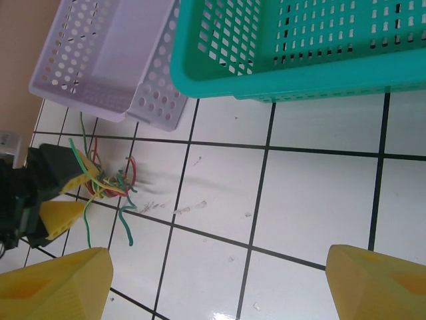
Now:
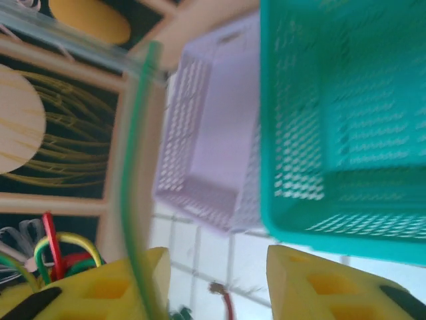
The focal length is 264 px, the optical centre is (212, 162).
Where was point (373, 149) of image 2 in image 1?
[317, 31]
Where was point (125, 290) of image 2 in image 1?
on the gripper
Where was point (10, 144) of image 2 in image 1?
out of view
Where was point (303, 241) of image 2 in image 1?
[225, 87]
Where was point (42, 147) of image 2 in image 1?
out of view
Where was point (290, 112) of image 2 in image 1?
out of view
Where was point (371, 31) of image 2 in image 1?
out of view
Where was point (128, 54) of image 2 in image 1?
out of view
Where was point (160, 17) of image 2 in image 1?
out of view
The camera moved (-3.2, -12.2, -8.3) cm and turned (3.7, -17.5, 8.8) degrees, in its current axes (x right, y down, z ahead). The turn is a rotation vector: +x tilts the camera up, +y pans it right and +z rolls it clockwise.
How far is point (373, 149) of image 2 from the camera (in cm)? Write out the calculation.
Same point in image 1: (317, 31)
Lens distortion: small
Without the rotation = (317, 31) rotated by (-3.7, 17.5, -8.8) degrees = (395, 8)
Shift in y = 8 - 149 = -141 px
Pixels from centre = 8 - 162 = -154 px
Depth = (focal length · move down - pixels from centre · move ahead) / shift = (264 · (-12.2) - (-154) · (-8.3)) / (-141) = (-3220.8 - 1278.2) / (-141) = -4499 / (-141) = 31.9 cm
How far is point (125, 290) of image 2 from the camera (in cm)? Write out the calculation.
Same point in image 1: it moves with the camera, so can't triangulate
Depth ≈ 6.8 cm
